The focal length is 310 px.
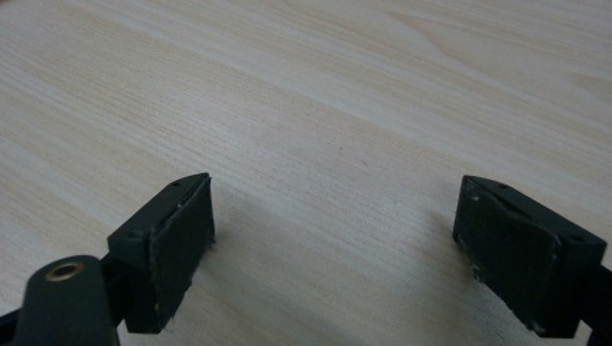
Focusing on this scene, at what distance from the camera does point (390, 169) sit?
0.12 metres

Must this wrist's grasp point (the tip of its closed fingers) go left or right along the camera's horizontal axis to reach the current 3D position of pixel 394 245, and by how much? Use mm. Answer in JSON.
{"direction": "right", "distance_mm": 21}

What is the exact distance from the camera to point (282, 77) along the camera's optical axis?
13.7cm

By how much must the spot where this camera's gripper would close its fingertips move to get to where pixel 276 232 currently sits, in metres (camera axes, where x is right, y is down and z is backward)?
(-0.019, 0.013, 0.008)

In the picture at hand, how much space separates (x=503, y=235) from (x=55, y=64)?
0.606ft

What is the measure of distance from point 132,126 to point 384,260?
108 millimetres

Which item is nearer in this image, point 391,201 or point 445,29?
point 391,201

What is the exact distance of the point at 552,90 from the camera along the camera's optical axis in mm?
135

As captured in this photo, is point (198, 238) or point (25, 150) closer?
point (198, 238)

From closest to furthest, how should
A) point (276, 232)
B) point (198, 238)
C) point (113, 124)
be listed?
point (198, 238)
point (276, 232)
point (113, 124)

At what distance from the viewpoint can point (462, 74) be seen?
139 mm

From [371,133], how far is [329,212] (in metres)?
0.04

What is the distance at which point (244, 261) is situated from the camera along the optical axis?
0.328 ft

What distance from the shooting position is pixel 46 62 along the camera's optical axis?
0.466 ft

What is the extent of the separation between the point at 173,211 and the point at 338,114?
7.9 cm

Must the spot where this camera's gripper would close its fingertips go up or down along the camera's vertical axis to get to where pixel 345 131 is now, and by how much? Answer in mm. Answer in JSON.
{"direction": "up", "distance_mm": 23}

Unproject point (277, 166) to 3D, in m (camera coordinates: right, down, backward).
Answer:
(-0.010, -0.002, -0.116)

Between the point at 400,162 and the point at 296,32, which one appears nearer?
the point at 400,162

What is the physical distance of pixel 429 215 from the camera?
108 mm

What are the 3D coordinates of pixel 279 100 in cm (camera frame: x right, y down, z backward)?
(-1.1, -3.0, -13.1)

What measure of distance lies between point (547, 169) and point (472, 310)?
0.208ft

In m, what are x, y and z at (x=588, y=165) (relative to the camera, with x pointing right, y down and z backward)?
(0.107, -0.003, -0.118)

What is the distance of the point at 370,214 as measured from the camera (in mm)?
108

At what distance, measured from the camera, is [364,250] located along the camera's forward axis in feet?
0.34

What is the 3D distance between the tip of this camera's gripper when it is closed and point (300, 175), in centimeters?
1.2

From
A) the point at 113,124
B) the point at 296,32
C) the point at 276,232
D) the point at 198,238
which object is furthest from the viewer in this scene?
the point at 296,32
